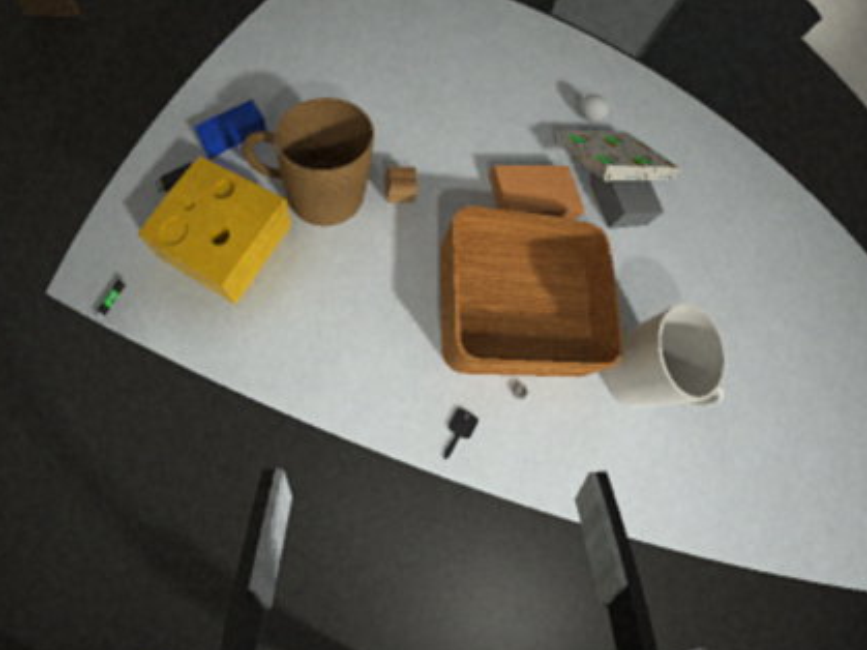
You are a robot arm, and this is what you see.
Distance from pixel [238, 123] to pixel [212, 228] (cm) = 14.9
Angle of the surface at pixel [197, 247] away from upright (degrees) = 89
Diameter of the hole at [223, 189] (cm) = 2.2
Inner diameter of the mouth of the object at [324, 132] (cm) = 8.1
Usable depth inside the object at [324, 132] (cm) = 9.4
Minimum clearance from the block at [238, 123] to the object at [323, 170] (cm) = 5.9
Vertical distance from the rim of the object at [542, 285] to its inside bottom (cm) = 4.9
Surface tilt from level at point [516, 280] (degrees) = 0
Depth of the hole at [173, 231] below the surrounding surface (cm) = 0.3
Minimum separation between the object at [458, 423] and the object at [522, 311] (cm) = 3.2
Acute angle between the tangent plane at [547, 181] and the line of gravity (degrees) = 90
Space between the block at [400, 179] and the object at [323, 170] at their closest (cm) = 2.1
